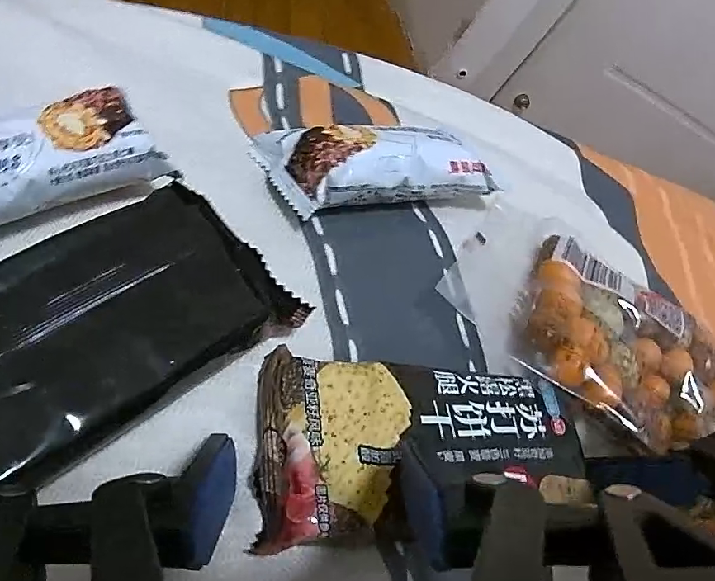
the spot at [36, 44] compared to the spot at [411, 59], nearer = the spot at [36, 44]
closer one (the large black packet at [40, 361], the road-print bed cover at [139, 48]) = the large black packet
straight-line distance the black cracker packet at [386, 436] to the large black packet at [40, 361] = 9 cm
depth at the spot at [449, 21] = 116 cm
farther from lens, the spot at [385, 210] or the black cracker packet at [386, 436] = the spot at [385, 210]
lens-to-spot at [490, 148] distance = 30 cm
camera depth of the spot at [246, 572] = 14 cm
